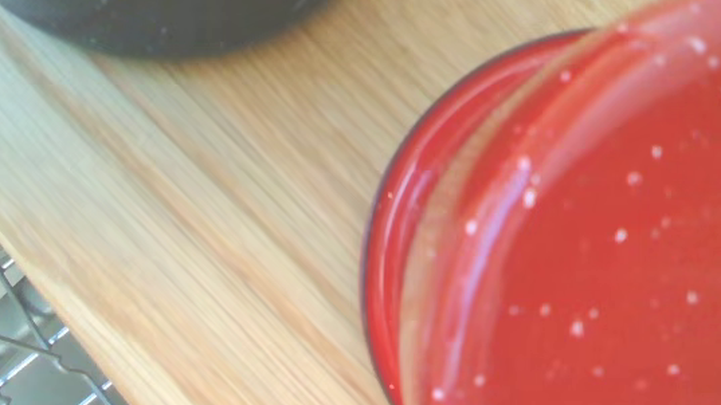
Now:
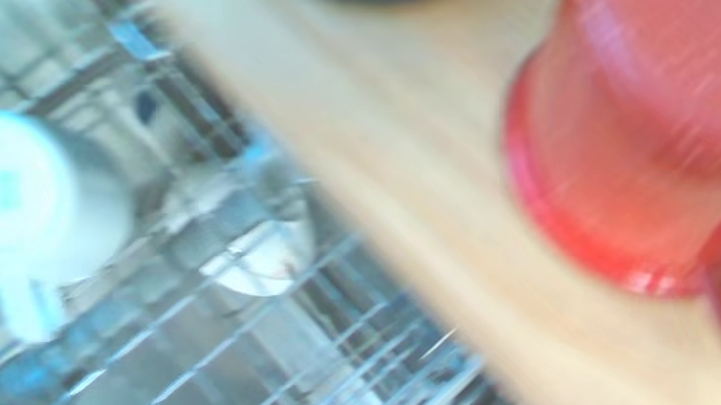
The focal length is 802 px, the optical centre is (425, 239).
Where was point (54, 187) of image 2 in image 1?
out of view
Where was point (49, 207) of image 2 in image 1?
out of view
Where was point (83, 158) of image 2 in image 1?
out of view
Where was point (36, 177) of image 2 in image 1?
out of view
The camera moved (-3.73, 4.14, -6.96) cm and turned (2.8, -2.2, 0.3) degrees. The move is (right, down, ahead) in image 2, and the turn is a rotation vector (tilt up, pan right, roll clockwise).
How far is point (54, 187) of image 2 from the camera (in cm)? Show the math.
In image 1: out of view, so can't triangulate
Estimated depth ≈ 43.2 cm
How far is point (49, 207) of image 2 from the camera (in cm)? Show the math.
In image 1: out of view, so can't triangulate
Estimated depth ≈ 43.1 cm
